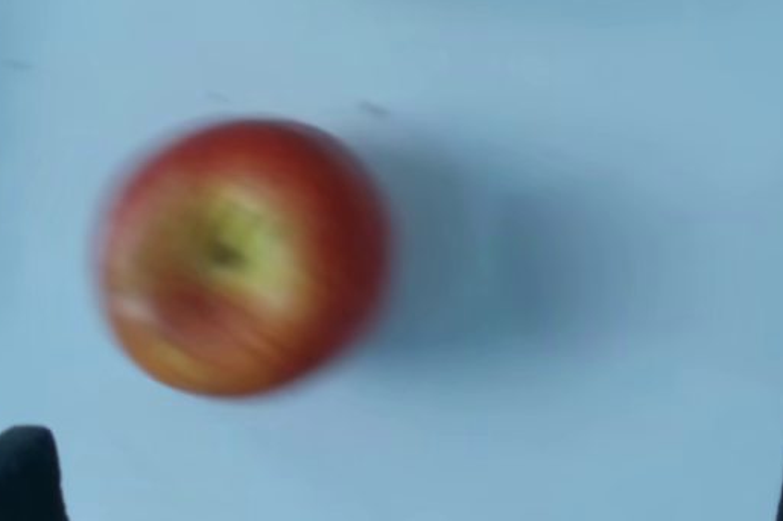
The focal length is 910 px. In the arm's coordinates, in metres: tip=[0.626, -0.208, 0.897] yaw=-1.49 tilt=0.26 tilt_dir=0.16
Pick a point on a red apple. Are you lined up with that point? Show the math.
Red apple: at (244, 240)
Where the gripper would land: (412, 241)
Error right in the image ≈ -0.040 m
Error up in the image ≈ 0.011 m
Image right, in the arm's axes = (cos(yaw), sin(yaw)) = (cos(-1.49), sin(-1.49)) = (0.081, -0.997)
Image up, in the arm's axes = (-sin(yaw), cos(yaw)) = (0.997, 0.081)
Move = error right · image right + error up · image up = -0.040 · (0.081, -0.997) + 0.011 · (0.997, 0.081) = (0.008, 0.041) m
Target = tip + move = (0.626, -0.208) + (0.008, 0.041) = (0.634, -0.167) m
Distance to move = √(0.008² + 0.041²) = 0.042 m
Lined up (within 0.02 m)? 0.042 ≥ 0.02, so no
